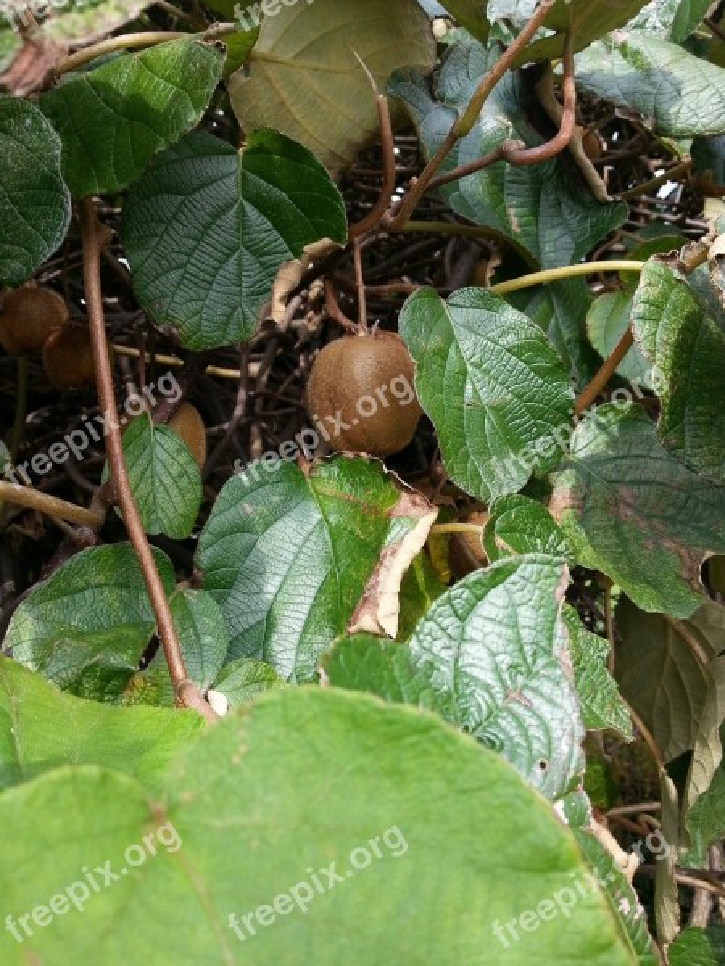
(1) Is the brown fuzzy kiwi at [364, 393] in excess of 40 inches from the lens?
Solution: No.
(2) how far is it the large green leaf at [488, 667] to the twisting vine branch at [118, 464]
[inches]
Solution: ~8.3 inches.
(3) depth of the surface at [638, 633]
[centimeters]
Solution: ~79.4 centimeters.
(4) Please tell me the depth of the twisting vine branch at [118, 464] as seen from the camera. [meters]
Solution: ~0.612 meters.
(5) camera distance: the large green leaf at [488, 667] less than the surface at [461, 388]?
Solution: Yes.
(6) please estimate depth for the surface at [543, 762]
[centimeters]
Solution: ~46.8 centimeters.
